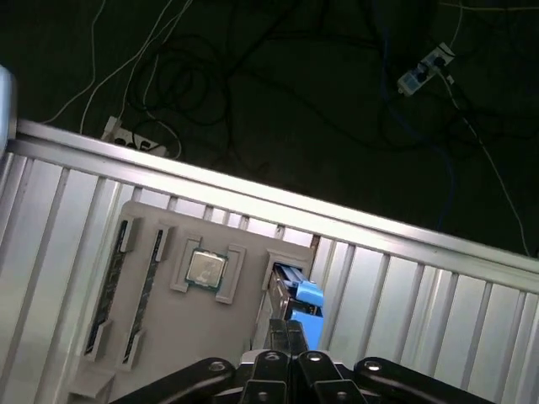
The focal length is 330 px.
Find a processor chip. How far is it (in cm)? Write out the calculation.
Pixel: (206, 267)
Opposite edges: (200, 286), (211, 253)
Size in the image = sqrt((211 - 200)^2 + (286 - 253)^2) = 35 px
Real size: about 3.5 cm
Distance = focal length * real size / size in the image = 330 * 3.5 / 35 = 33.0 cm
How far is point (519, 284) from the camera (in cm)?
36.4
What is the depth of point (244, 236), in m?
0.349
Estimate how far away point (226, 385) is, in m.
0.100
